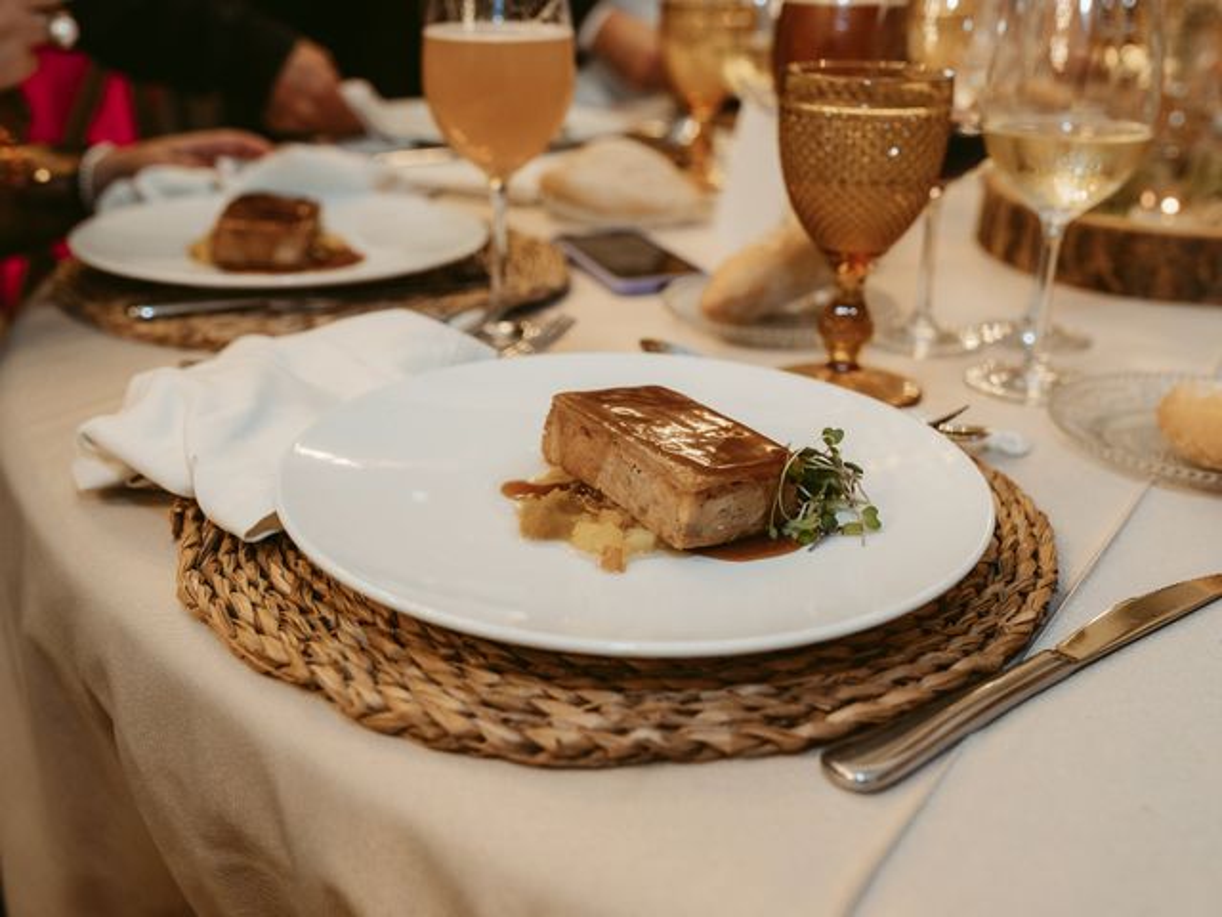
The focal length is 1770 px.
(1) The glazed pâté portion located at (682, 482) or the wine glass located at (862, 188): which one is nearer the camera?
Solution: glazed pâté portion
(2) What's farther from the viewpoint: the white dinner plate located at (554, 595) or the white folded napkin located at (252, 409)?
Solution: white folded napkin
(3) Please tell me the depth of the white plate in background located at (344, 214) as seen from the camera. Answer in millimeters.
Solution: 1263
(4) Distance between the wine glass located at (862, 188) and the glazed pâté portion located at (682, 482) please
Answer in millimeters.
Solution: 285
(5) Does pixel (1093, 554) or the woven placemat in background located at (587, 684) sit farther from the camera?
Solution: pixel (1093, 554)
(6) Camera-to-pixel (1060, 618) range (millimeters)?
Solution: 738
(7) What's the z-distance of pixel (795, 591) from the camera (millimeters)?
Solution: 681
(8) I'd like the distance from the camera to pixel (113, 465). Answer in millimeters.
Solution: 819
